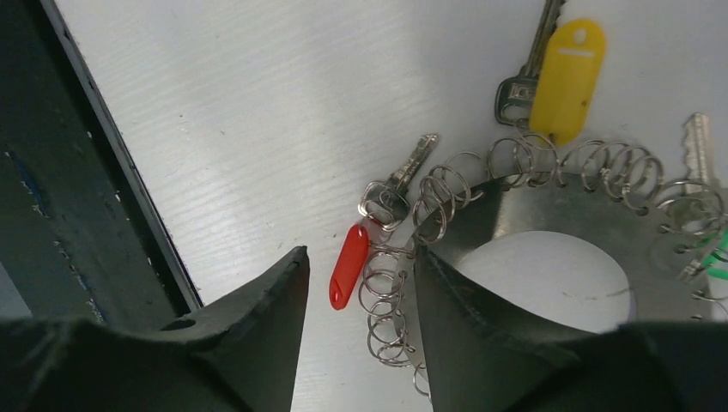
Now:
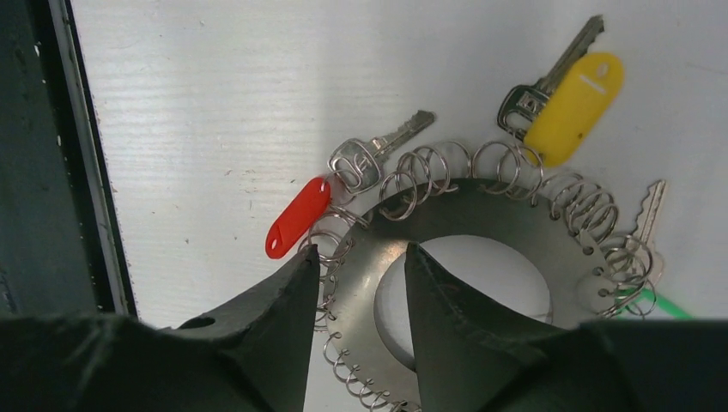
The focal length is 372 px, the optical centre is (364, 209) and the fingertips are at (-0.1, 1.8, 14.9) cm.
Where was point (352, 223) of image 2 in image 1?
[398, 255]
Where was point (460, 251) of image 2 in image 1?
[509, 252]
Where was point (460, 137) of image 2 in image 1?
[468, 146]
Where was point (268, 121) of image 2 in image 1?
[298, 191]
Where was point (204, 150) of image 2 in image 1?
[256, 233]
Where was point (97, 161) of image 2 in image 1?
[180, 268]
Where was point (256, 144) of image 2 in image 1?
[295, 214]
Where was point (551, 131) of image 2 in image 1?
[552, 110]
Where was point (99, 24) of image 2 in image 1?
[152, 161]
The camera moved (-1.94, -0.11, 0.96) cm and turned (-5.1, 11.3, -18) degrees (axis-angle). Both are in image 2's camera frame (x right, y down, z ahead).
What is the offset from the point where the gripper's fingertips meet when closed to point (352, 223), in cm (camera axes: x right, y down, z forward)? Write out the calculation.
Match in image 1: (398, 255)
Lens distortion: small
Corrected for the turn = (398, 255) rotated by (5.1, -11.3, 18) degrees = (315, 219)
Disparity in x = 315 - 352 = -37 px
Pixels from centre = 315 - 364 = -49 px
Depth = (focal length * move right - pixels from centre * move ahead) / disparity = (372 * (-1.94) - (-49) * 0.96) / (-37) = (-721.68 - (-47.04)) / (-37) = -674.64 / (-37) = 18.2 cm
Right of the camera = (x - centre x) * depth / focal length = (352 - 364) * 18.2 / 372 = -0.6 cm
Down from the camera = (y - centre y) * depth / focal length = (223 - 209) * 18.2 / 372 = 0.7 cm
From the fingertips = (right, down, depth) - fingertips = (-0.6, 0.7, 18.2) - (-0.1, 1.8, 14.9) = (-0.5, -1.1, 3.3) cm
Between the fingers? no
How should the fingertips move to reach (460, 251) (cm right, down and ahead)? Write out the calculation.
Match in image 1: (509, 252)
Lens distortion: small
Corrected for the turn = (509, 252) rotated by (5.1, -11.3, 18) degrees = (416, 247)
Disparity in x = 416 - 460 = -44 px
Pixels from centre = 416 - 364 = 52 px
Depth = (focal length * move right - pixels from centre * move ahead) / disparity = (372 * (-1.94) - 52 * 0.96) / (-44) = (-721.68 - 49.92) / (-44) = -771.6 / (-44) = 17.5 cm
Right of the camera = (x - centre x) * depth / focal length = (460 - 364) * 17.5 / 372 = 4.5 cm
Down from the camera = (y - centre y) * depth / focal length = (251 - 209) * 17.5 / 372 = 2.0 cm
From the fingertips = (right, down, depth) - fingertips = (4.5, 2.0, 17.5) - (-0.1, 1.8, 14.9) = (4.6, 0.2, 2.6) cm
Between the fingers? no
